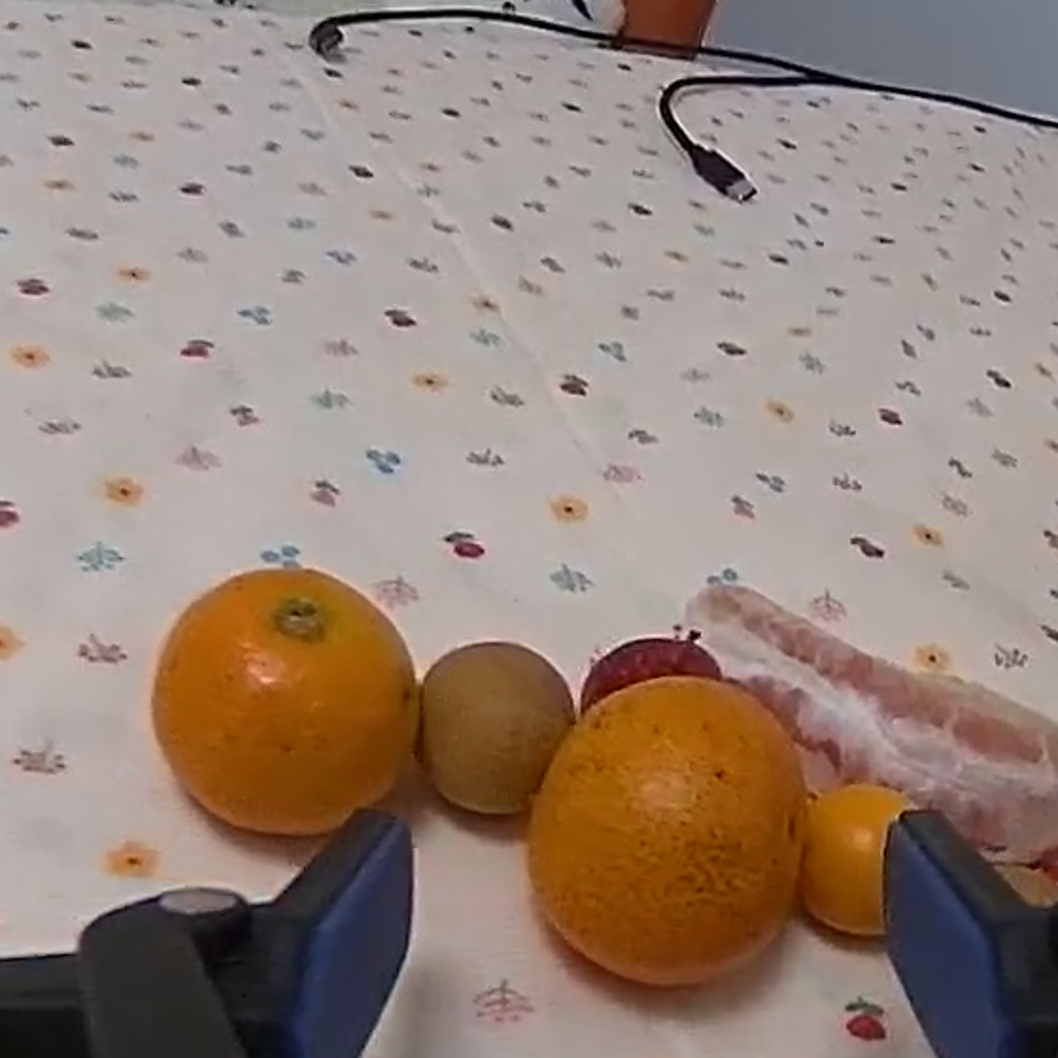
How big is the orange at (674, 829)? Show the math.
True span ≈ 4.3 cm
Endpoints: (606, 976), (741, 688)
Span in pixels = √((741 - 606)² + (976 - 688)²) = 318 px
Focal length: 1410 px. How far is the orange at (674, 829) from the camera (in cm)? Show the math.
Distance from the camera = focal length × true span / span in pixels = 1410 × 4.3 / 318 = 19.1 cm
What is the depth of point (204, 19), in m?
0.48
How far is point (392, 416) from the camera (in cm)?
29.6
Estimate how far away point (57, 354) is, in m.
0.28
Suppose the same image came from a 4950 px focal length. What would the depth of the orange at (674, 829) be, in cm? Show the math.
Distance from the camera = focal length × true span / span in pixels = 4950 × 4.3 / 318 = 66.9 cm
